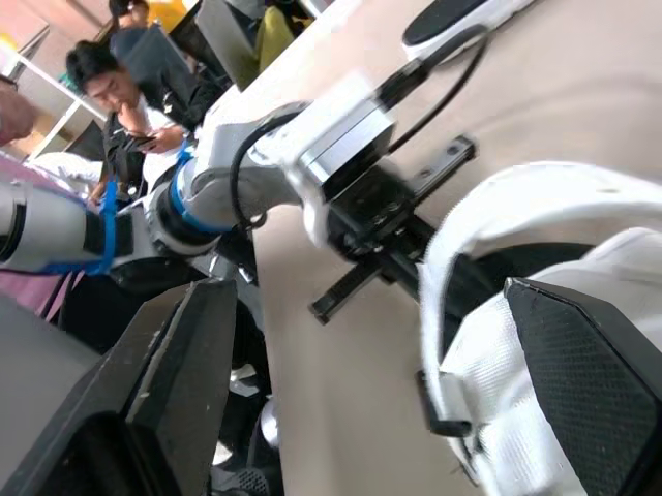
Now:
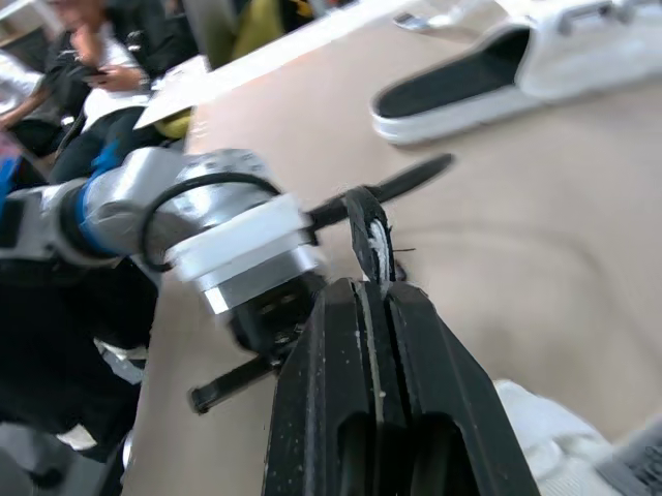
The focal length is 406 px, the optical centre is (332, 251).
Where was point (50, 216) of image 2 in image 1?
[152, 215]
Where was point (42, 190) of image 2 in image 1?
[142, 200]
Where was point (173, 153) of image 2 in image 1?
[236, 128]
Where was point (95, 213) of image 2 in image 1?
[189, 192]
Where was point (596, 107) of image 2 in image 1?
out of view
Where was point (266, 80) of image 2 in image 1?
[294, 76]
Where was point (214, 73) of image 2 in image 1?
[247, 90]
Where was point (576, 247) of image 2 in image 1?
[638, 82]
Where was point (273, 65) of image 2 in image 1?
[297, 62]
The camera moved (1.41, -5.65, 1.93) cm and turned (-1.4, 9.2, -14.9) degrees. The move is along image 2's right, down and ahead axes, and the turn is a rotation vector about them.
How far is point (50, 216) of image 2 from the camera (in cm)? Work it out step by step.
In image 1: (152, 215)
Lens distortion: small
Without the rotation = (152, 215) rotated by (1.4, -9.2, 14.9) degrees = (86, 143)
Shift in y = 143 − 216 = -73 px
Pixels from centre = 143 − 251 = -108 px
Depth = (focal length × move down − pixels from centre × move ahead) / shift = (406 × (-5.65) − (-108) × 1.93) / (-73) = (-2293.9 − (-208.44)) / (-73) = -2085.46 / (-73) = 28.6 cm
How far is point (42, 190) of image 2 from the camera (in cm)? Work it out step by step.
In image 1: (142, 200)
Lens distortion: small
Without the rotation = (142, 200) rotated by (1.4, -9.2, 14.9) degrees = (79, 124)
Shift in y = 124 − 190 = -66 px
Pixels from centre = 124 − 251 = -127 px
Depth = (focal length × move down − pixels from centre × move ahead) / shift = (406 × (-5.65) − (-127) × 1.93) / (-66) = (-2293.9 − (-245.11)) / (-66) = -2048.79 / (-66) = 31.0 cm
